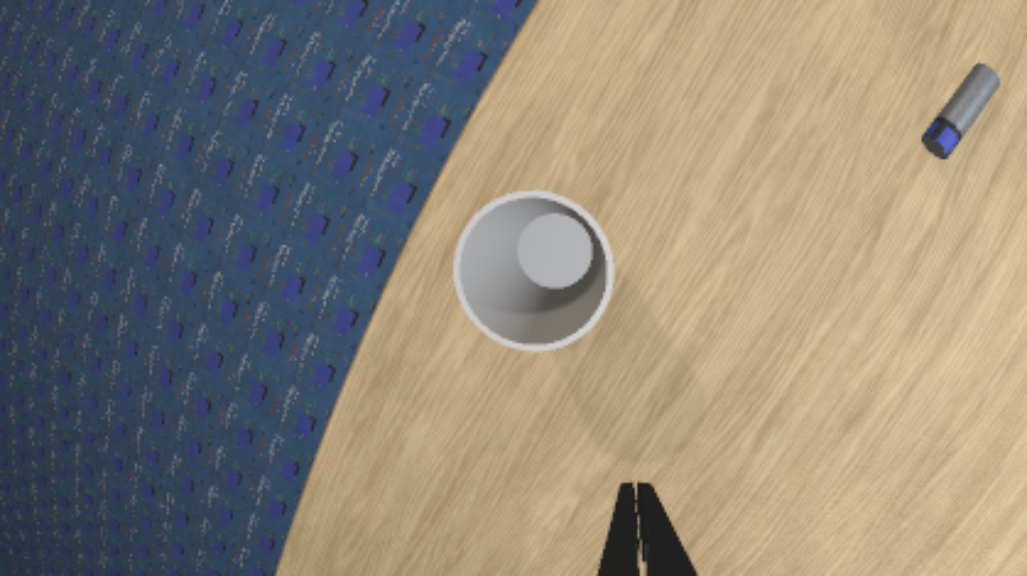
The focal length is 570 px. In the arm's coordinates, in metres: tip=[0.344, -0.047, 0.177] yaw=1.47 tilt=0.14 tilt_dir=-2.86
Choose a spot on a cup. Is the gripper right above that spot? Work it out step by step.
Cup: pixel (533, 270)
Where the gripper would land: (627, 294)
Error right in the image ≈ -0.056 m
Error up in the image ≈ 0.013 m
Image right, in the arm's axes = (cos(yaw), sin(yaw)) = (cos(1.47), sin(1.47)) = (0.101, 0.995)
Image up, in the arm's axes = (-sin(yaw), cos(yaw)) = (-0.995, 0.101)
Move = error right × image right + error up × image up = -0.056 × (0.101, 0.995) + 0.013 × (-0.995, 0.101) = (-0.019, -0.054) m
New position = tip + move = (0.344, -0.047) + (-0.019, -0.054) = (0.325, -0.101) m
Length of the move = √((-0.019)² + (-0.054)²) = 0.057 m
Lined up (within 0.02 m)? 0.057 ≥ 0.02, so no
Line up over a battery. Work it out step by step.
Battery: pixel (962, 111)
Where the gripper would land: (627, 294)
Error right in the image ≈ 0.205 m
Error up in the image ≈ 0.124 m
Image right, in the arm's axes = (cos(yaw), sin(yaw)) = (cos(1.47), sin(1.47)) = (0.101, 0.995)
Image up, in the arm's axes = (-sin(yaw), cos(yaw)) = (-0.995, 0.101)
Move = error right × image right + error up × image up = 0.205 × (0.101, 0.995) + 0.124 × (-0.995, 0.101) = (-0.103, 0.216) m
New position = tip + move = (0.344, -0.047) + (-0.103, 0.216) = (0.241, 0.169) m
Length of the move = √((-0.103)² + 0.216²) = 0.239 m
Already lined up (within 0.02 m)? 0.239 ≥ 0.02, so no
